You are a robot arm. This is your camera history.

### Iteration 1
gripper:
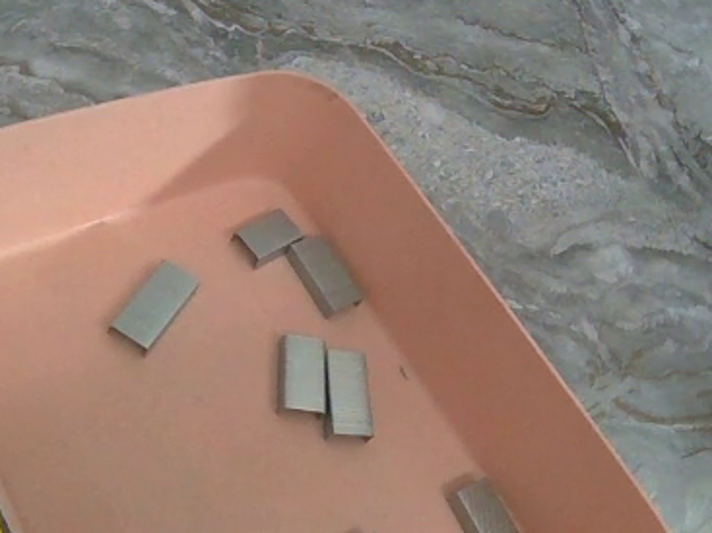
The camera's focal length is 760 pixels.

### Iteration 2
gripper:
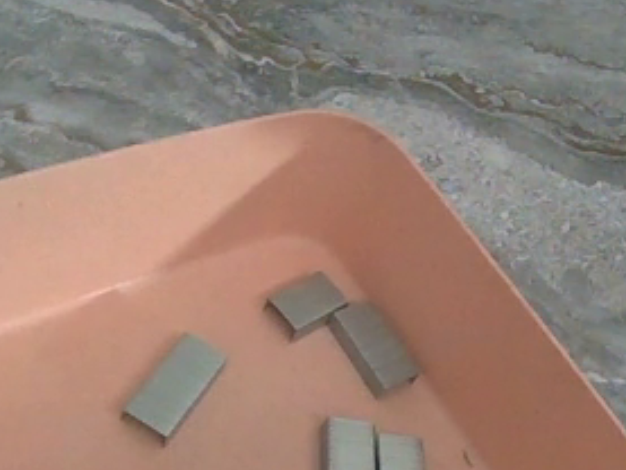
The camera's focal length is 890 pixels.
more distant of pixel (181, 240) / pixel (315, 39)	pixel (315, 39)
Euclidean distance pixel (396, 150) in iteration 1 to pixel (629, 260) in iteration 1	10 cm
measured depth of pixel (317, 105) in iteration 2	30 cm
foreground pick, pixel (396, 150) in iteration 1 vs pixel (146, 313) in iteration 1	pixel (146, 313) in iteration 1
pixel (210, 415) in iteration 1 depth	21 cm
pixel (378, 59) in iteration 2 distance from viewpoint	32 cm
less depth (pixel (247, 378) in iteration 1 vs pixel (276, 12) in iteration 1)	pixel (247, 378) in iteration 1
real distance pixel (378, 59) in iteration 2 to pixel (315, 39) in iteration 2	2 cm
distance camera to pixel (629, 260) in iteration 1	31 cm
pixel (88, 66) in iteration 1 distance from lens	26 cm
